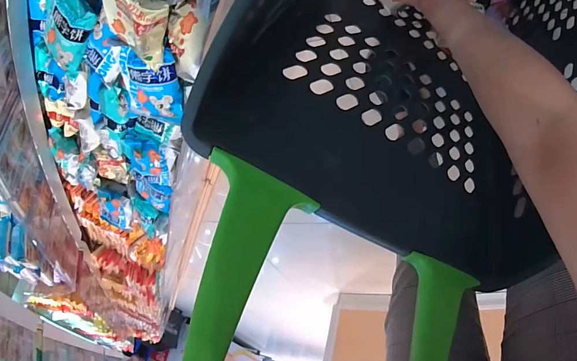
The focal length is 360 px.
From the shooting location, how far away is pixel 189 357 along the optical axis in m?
0.230

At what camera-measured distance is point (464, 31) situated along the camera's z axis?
0.974 ft

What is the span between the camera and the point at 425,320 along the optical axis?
31.4 cm

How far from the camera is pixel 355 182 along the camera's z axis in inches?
13.09

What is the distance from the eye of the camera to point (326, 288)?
2.105 m

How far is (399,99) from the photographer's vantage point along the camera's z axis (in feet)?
1.308

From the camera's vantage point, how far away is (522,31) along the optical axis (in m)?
0.470

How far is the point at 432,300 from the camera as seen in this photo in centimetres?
31.8

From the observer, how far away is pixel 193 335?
9.30 inches
